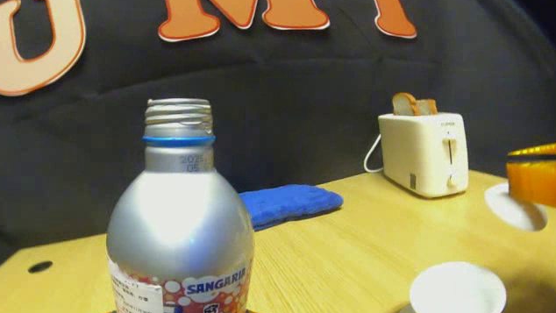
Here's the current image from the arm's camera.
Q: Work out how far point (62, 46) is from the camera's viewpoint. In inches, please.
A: Roughly 14.9 inches from the viewpoint.
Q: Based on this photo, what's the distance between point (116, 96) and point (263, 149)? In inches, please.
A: It's about 12.1 inches.
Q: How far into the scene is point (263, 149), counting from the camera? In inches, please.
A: Depth: 22.4 inches.
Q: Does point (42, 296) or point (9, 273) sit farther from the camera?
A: I'd go with point (9, 273).
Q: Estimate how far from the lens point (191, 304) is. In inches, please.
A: The camera is 3.1 inches from point (191, 304).
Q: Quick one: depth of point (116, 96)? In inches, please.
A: Roughly 17.3 inches from the viewpoint.
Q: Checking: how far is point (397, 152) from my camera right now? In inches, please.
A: 22.0 inches.
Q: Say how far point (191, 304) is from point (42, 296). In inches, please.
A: Close to 14.2 inches.
